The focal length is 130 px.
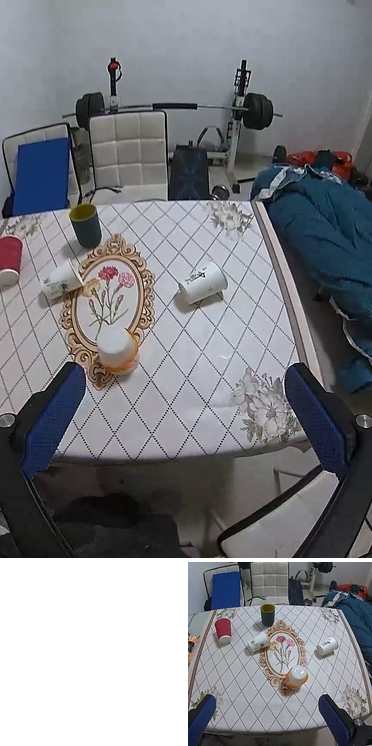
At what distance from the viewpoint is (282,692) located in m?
0.483

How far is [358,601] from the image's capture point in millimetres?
1498

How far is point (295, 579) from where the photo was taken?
2.154 meters

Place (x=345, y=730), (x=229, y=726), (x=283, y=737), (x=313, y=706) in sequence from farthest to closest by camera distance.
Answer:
(x=283, y=737), (x=313, y=706), (x=229, y=726), (x=345, y=730)

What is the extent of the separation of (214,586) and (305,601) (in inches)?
54.03

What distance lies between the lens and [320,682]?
0.516m

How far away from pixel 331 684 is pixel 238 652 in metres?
0.448

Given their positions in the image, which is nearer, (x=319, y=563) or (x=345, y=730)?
(x=345, y=730)

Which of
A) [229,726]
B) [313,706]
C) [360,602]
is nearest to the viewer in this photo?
[229,726]

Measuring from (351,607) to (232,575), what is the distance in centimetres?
152.7

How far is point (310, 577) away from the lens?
203.2 centimetres

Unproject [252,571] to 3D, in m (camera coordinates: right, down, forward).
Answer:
(-0.254, -0.853, 1.077)

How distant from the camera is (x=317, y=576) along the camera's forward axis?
85.18 inches

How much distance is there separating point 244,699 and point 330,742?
41.61 inches

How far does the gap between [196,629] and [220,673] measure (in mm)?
362

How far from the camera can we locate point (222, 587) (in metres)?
1.032

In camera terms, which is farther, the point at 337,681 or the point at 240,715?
the point at 337,681

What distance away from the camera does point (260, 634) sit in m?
0.548

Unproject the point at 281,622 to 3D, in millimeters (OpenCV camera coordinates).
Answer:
(9, -179, 692)

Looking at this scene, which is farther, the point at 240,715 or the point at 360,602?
the point at 360,602

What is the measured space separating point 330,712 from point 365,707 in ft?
1.813

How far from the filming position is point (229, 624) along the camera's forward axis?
59.3cm

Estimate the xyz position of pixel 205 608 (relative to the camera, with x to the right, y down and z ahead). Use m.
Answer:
(-0.769, -0.491, 1.103)
